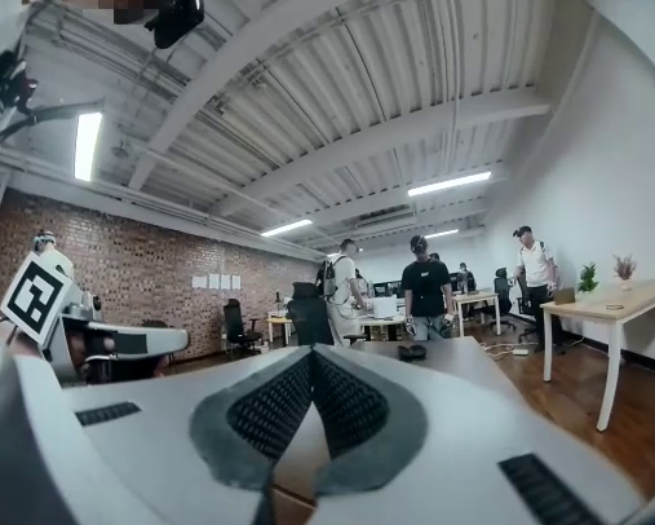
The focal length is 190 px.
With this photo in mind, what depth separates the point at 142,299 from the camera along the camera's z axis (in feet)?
7.476

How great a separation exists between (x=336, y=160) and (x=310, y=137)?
0.445m

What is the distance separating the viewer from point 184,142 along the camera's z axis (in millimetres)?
1791

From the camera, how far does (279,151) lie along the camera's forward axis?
2307 millimetres

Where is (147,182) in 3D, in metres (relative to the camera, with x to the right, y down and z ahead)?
(-2.944, -1.280, 2.291)

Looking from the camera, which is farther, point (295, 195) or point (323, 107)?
point (295, 195)

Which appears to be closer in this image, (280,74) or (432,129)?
(280,74)

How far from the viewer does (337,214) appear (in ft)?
13.168

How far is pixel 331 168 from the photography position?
7.554 feet

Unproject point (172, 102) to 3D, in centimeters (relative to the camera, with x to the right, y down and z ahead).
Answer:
(-150.8, -156.7, 120.9)

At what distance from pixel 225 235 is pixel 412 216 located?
4151 millimetres

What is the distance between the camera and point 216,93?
1287mm

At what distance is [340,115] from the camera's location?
1835mm

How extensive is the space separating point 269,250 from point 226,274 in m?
1.440

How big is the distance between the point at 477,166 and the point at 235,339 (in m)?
5.324

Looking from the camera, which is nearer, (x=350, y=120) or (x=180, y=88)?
(x=180, y=88)

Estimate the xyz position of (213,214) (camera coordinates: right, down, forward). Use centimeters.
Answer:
(-217.4, -91.7, 329.1)

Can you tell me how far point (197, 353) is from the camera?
9.673 ft

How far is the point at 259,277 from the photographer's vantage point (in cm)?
467.2

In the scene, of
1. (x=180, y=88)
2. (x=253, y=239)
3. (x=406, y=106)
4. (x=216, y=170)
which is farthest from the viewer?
(x=253, y=239)

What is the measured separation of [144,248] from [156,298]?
834mm

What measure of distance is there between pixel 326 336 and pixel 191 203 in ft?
11.166

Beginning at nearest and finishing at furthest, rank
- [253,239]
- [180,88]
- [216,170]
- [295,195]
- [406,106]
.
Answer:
1. [180,88]
2. [406,106]
3. [216,170]
4. [295,195]
5. [253,239]
